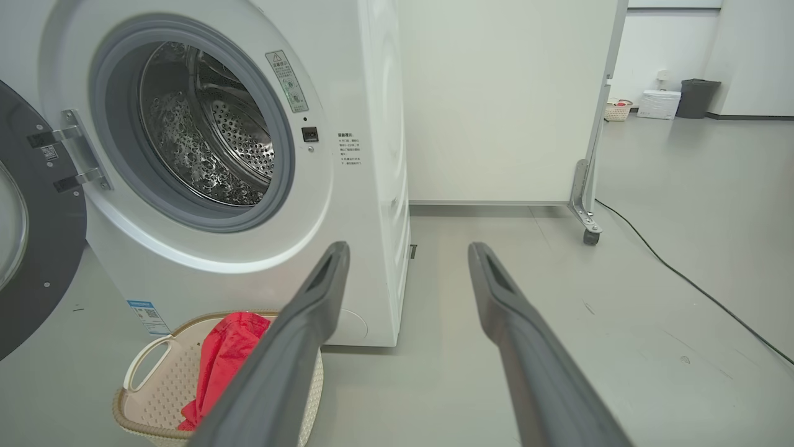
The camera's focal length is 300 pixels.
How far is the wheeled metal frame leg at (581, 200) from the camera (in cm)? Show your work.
True size: about 26.1 cm
Endpoints: (575, 170), (590, 245)
Size in the image = sqrt((590 - 575)^2 + (245 - 170)^2) = 76 px
Distance from the camera = focal length * true size / size in the image = 300 * 26.1 / 76 = 103.0 cm
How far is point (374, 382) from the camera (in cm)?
61.4
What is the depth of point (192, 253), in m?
0.570
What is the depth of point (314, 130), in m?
0.439
